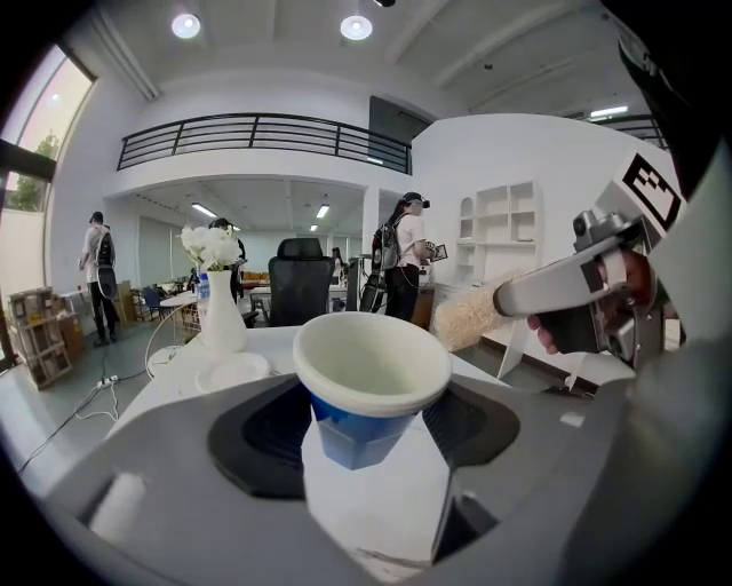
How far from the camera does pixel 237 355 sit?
0.337 metres

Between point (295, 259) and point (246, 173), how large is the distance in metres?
2.165

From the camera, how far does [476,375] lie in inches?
12.53

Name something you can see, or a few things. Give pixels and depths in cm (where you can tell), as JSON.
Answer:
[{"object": "office chair", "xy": [300, 288], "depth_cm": 122.3}, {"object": "cup", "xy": [372, 375]}]

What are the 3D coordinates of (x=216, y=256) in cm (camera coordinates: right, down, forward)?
(-29.1, -6.5, 27.6)

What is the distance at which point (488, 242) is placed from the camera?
1834 millimetres

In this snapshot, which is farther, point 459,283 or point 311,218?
point 311,218

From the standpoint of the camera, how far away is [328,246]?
573.3cm

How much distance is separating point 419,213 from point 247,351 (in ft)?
5.307

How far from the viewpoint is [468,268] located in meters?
2.036

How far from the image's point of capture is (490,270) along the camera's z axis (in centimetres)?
187.0

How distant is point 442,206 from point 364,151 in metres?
1.869

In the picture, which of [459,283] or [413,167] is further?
[413,167]

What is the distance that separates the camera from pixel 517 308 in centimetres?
9.6

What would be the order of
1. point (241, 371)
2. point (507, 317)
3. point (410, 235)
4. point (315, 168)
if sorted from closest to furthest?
point (507, 317) → point (241, 371) → point (410, 235) → point (315, 168)

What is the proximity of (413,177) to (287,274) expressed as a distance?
320.0 centimetres

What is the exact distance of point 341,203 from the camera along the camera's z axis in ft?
13.411

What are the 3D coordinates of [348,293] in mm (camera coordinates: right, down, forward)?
(-245, 54, 2532)
